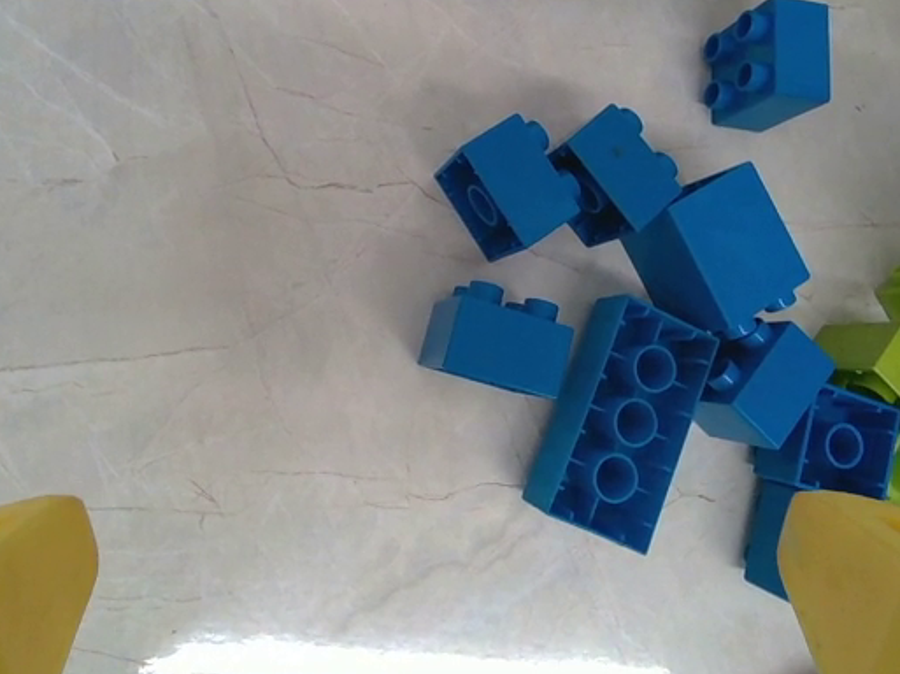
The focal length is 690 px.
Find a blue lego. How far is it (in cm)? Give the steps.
Position in the image: (625, 418)
Opposite edges: (581, 527), (662, 312)
Apparent size = sqrt((662 - 581)^2 + (527 - 312)^2) = 230 px
True size ≈ 6.3 cm
Distance = focal length * true size / apparent size = 690 * 6.3 / 230 = 18.9 cm
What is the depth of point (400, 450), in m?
0.196
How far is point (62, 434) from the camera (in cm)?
17.7
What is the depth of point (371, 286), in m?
0.199
